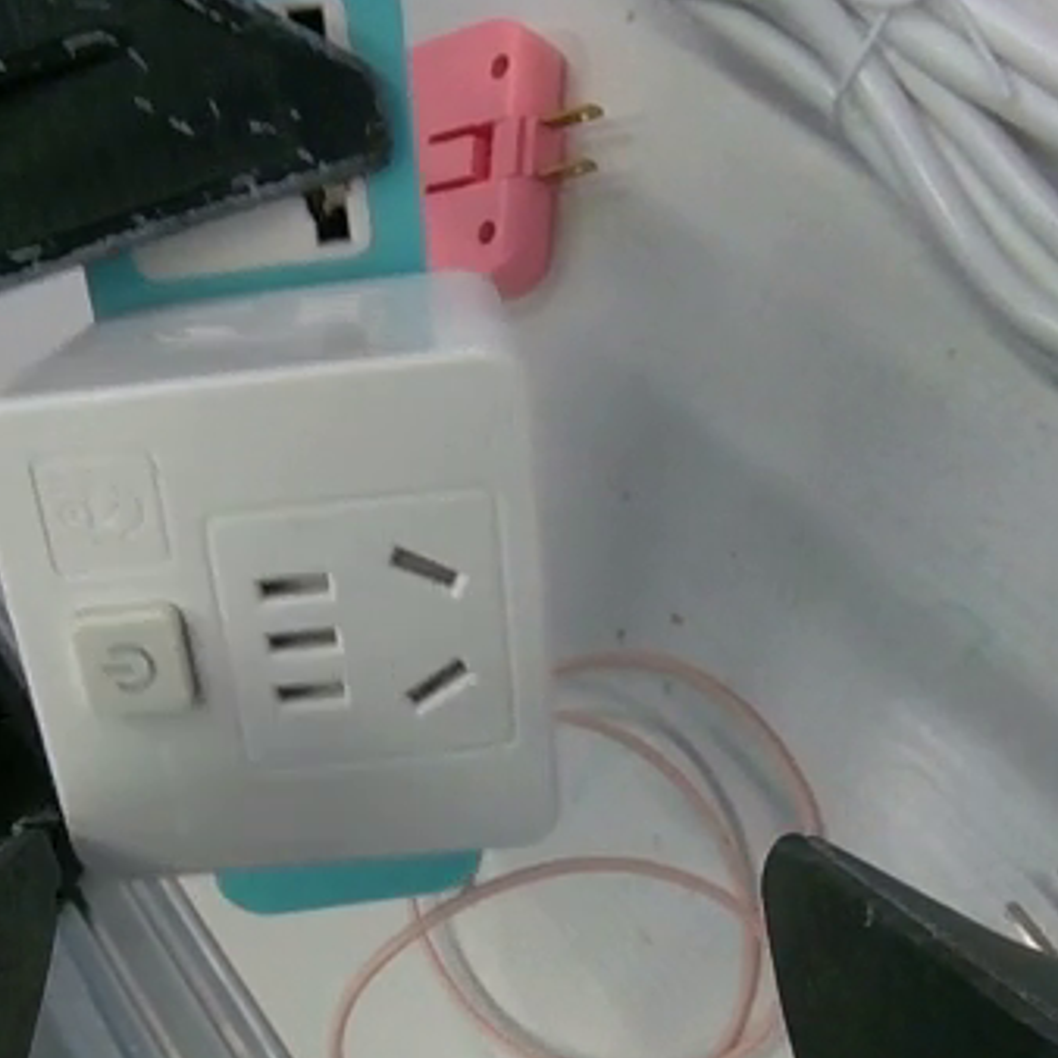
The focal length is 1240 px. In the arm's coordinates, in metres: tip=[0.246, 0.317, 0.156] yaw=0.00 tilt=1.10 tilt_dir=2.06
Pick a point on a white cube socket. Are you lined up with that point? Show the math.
White cube socket: at (264, 508)
Where the gripper would land if it went straight down: (408, 865)
Offset right in the picture ≈ 0.007 m (measured in the arm's xy plane; from this camera angle, the point appears left of the landing spot)
Offset up in the picture ≈ 0.038 m
Picture right, in the arm's axes = (cos(yaw), sin(yaw)) = (cos(0.00), sin(0.00)) = (1.000, 0.000)
Picture up, in the arm's axes = (-sin(yaw), cos(yaw)) = (0.000, 1.000)
Move = offset right × picture right + offset up × picture up = 0.007 × (1.000, 0.000) + 0.038 × (0.000, 1.000) = (0.007, 0.038) m
Target = tip + move = (0.246, 0.317) + (0.007, 0.038) = (0.253, 0.355) m
Distance to move = √(0.007² + 0.038²) = 0.039 m
Lined up (within 0.02 m)? 0.039 ≥ 0.02, so no
